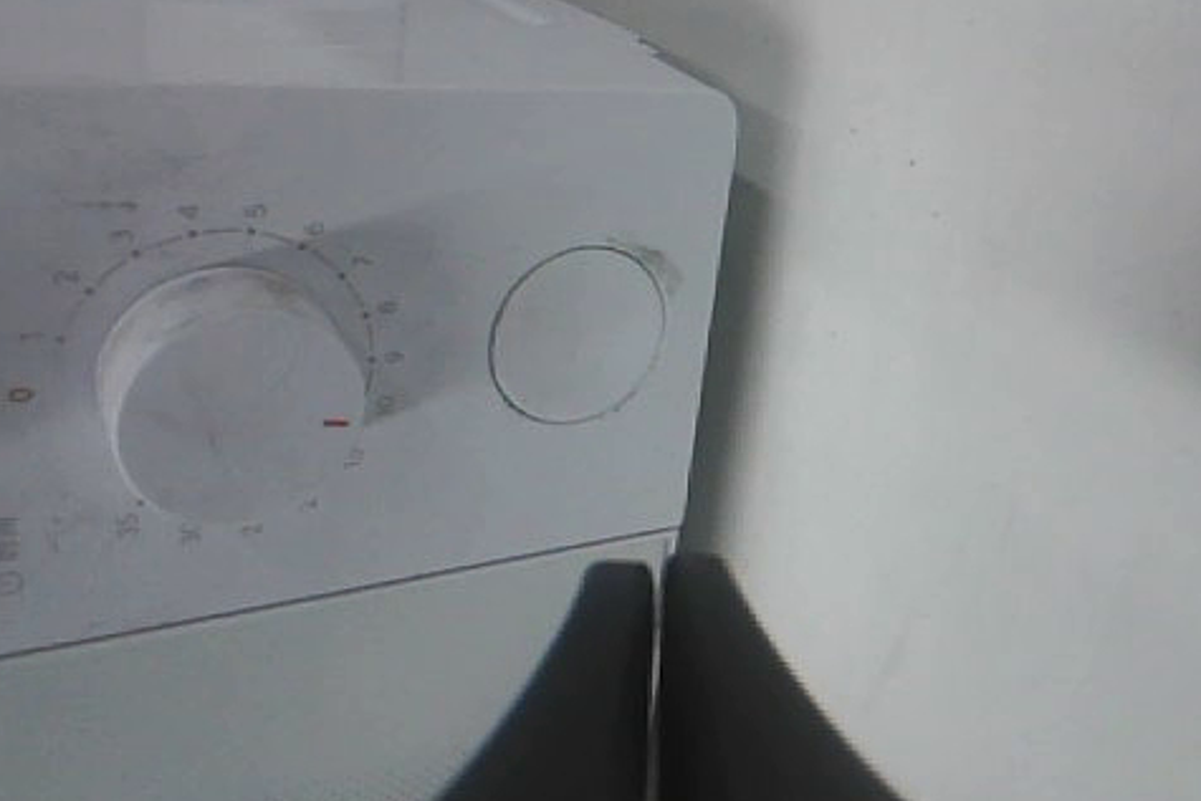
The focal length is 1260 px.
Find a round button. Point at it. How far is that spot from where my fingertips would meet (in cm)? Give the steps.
Where the fingertips would meet: at (650, 649), depth ≈ 12.0 cm
Round button: at (577, 337), depth ≈ 22.6 cm
Ahead = object depth − fingertip depth = 22.6 − 12.0 = 10.6 cm
Right of the fingertips ≈ -1.3 cm
Down from the fingertips ≈ -2.8 cm
Total distance = √(ahead² + right² + down²) = √(10.6² + (-1.3)² + (-2.8)²) = 11.0 cm
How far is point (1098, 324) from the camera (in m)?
0.18
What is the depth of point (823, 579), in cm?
24.2
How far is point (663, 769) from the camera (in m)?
0.10
